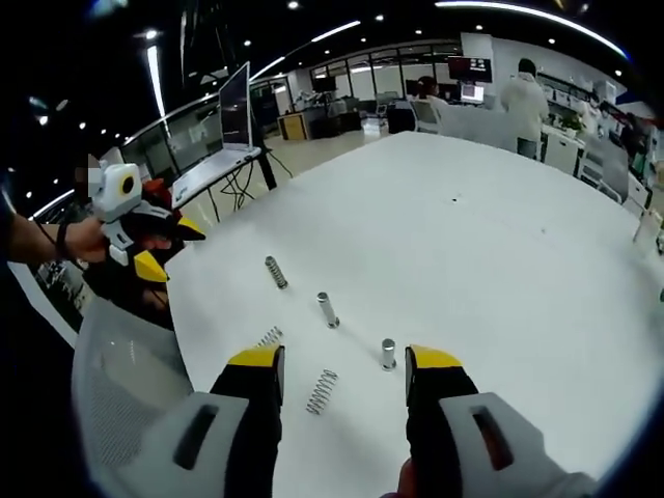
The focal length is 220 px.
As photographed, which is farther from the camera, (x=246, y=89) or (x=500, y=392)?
(x=246, y=89)

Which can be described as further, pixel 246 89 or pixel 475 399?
pixel 246 89

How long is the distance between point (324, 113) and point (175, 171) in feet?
12.64

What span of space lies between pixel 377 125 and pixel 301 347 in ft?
17.68

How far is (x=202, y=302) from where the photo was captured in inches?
13.18

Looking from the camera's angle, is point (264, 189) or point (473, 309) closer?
point (473, 309)

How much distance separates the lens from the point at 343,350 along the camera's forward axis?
23.9 cm

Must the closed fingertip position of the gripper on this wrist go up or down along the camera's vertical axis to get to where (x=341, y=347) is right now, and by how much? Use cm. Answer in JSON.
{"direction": "down", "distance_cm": 4.8}

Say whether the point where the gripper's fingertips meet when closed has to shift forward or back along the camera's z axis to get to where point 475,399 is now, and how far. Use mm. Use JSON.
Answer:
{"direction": "back", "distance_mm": 79}

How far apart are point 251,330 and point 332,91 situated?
5.70m

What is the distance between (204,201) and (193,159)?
2.46 m

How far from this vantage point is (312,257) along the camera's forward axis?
36.9 centimetres

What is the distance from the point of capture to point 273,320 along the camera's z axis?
11.31 inches

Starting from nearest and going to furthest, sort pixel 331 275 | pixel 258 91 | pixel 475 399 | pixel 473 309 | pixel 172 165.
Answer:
pixel 475 399, pixel 473 309, pixel 331 275, pixel 172 165, pixel 258 91

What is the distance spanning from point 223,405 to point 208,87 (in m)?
6.39

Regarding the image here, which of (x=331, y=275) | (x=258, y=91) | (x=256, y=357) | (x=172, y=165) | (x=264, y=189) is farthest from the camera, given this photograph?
(x=258, y=91)

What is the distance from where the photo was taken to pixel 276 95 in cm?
460.9

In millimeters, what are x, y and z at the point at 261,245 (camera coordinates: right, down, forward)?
(-160, -18, 427)

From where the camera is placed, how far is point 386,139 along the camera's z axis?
0.89 meters

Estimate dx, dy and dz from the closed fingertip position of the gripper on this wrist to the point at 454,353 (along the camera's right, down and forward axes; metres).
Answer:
(0.125, 0.050, 0.079)

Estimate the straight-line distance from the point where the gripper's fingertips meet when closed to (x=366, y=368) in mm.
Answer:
114

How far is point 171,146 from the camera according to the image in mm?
3644

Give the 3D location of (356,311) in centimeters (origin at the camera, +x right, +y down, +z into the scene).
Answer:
(2.0, 7.4, 27.6)

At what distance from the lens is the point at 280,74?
163.61 inches

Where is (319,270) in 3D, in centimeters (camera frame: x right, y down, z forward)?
(-3.4, 2.6, 34.5)

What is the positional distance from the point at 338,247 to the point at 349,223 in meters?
0.07

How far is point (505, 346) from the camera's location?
0.19 metres
